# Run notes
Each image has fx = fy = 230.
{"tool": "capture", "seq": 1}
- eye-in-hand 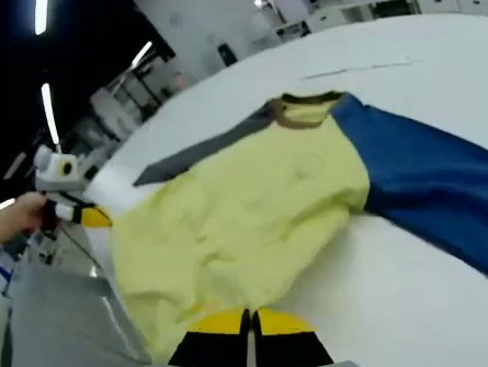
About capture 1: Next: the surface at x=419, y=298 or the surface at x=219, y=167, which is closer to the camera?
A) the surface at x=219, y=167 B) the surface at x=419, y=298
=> B)
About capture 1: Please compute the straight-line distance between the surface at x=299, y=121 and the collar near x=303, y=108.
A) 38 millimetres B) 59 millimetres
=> A)
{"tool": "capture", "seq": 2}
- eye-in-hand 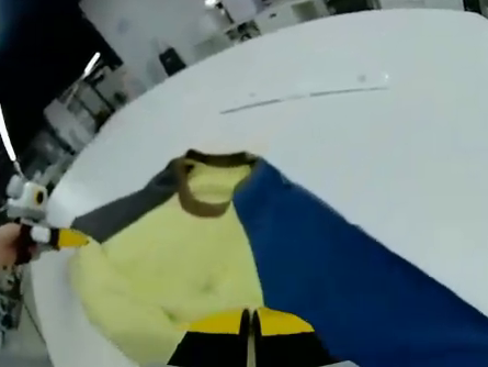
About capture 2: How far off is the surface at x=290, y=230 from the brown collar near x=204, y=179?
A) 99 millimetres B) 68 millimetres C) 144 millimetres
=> C)
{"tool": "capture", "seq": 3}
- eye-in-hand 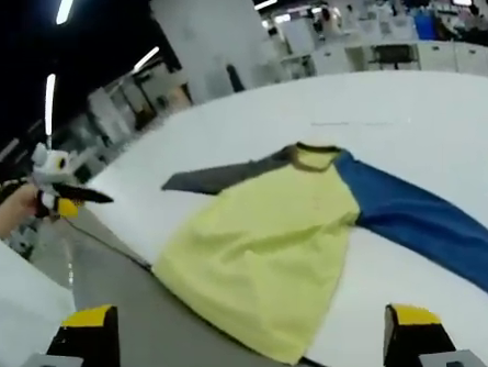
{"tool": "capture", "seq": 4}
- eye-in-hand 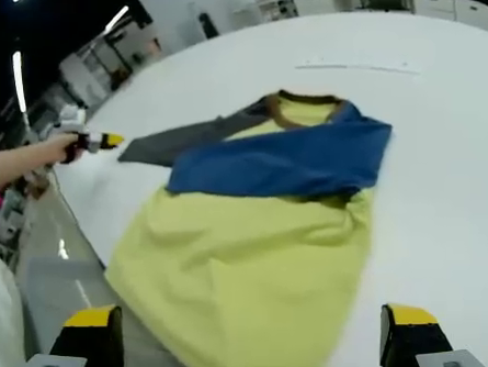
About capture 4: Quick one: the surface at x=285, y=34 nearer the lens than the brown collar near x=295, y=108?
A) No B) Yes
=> A)
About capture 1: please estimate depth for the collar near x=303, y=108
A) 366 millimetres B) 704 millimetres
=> A)
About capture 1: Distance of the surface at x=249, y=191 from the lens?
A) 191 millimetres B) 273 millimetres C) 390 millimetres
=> B)
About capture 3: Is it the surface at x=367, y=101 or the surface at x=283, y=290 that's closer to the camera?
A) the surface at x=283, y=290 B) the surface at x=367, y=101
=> A)
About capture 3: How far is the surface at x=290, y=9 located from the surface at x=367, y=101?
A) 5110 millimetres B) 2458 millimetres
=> A)
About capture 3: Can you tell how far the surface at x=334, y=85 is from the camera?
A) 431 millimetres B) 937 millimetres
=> B)
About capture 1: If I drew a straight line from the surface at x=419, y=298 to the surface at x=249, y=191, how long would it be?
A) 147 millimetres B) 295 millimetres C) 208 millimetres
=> C)
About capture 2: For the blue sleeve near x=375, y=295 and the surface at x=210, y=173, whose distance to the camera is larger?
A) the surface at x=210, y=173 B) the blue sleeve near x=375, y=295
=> A)
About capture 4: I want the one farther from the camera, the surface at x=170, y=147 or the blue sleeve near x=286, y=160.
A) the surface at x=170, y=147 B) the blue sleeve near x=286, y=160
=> A)
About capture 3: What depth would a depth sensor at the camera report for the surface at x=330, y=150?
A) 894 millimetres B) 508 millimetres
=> B)
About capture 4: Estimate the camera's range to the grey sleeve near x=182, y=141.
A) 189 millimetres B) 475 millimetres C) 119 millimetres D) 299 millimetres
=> B)
